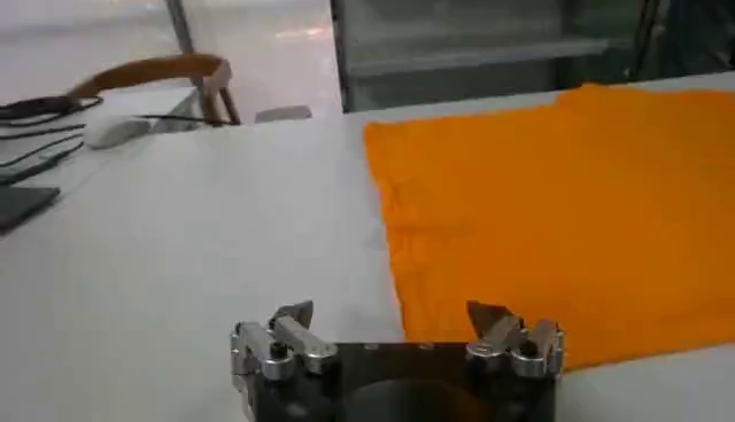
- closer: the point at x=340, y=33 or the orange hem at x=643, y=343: the orange hem at x=643, y=343
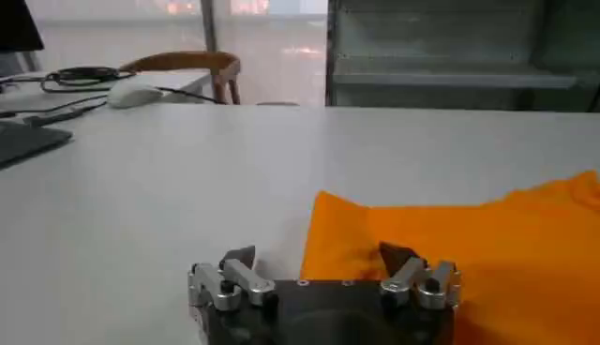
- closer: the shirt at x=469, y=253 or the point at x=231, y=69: the shirt at x=469, y=253
